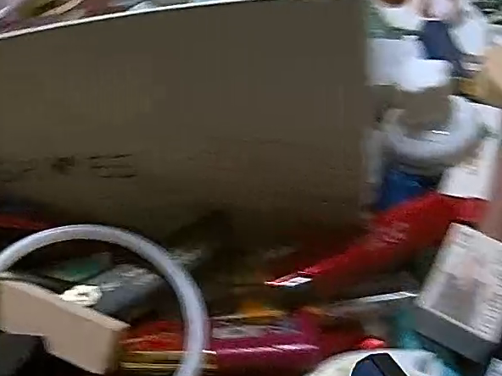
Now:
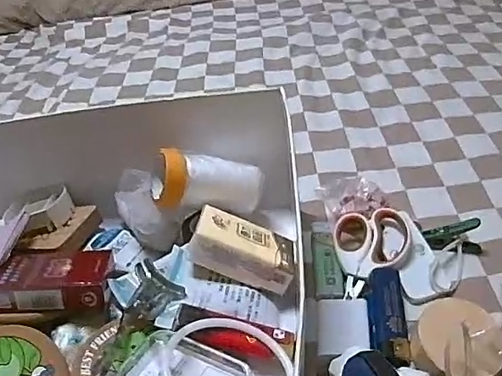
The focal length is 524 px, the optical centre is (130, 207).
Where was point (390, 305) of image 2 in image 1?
[445, 51]
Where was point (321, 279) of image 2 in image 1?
[365, 31]
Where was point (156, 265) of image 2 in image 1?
hidden
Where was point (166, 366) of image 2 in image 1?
hidden
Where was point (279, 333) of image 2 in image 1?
hidden
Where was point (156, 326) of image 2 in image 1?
hidden
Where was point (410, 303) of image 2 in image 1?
[467, 59]
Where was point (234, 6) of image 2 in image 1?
out of view
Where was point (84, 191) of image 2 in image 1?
out of view
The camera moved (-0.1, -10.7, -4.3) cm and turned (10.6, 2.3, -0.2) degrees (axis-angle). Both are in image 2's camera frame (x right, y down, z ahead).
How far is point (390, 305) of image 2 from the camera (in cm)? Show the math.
In image 1: (445, 51)
Lens distortion: too large to triangulate
Depth by eye ≈ 31.7 cm
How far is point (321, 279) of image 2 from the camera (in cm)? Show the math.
In image 1: (365, 31)
Lens distortion: too large to triangulate
Depth by eye ≈ 36.1 cm
